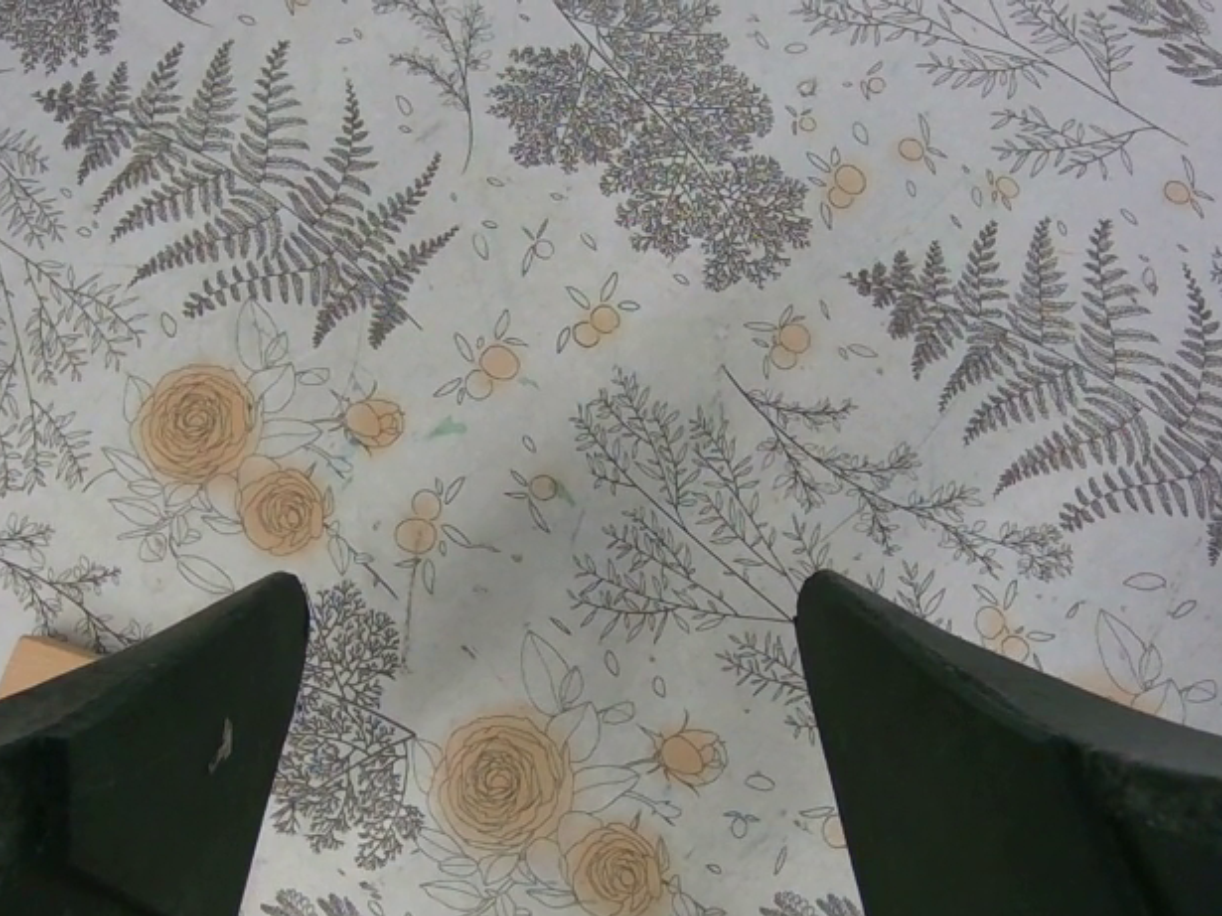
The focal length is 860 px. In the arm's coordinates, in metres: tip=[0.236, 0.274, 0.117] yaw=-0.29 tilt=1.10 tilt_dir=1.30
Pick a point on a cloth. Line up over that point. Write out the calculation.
Cloth: at (537, 316)
Spot straight below the gripper: (567, 630)
Gap right in the image: about -0.010 m
Gap up in the image: about 0.099 m
Image right, in the arm's axes = (cos(yaw), sin(yaw)) = (cos(-0.29), sin(-0.29)) = (0.958, -0.286)
Image up, in the arm's axes = (-sin(yaw), cos(yaw)) = (0.286, 0.958)
Move = gap right * image right + gap up * image up = -0.010 * (0.958, -0.286) + 0.099 * (0.286, 0.958) = (0.019, 0.098) m
New position = tip + move = (0.236, 0.274) + (0.019, 0.098) = (0.255, 0.372) m
Length of the move = sqrt(0.019^2 + 0.098^2) = 0.100 m
Already lined up (within 0.02 m)? 0.100 >= 0.02, so no
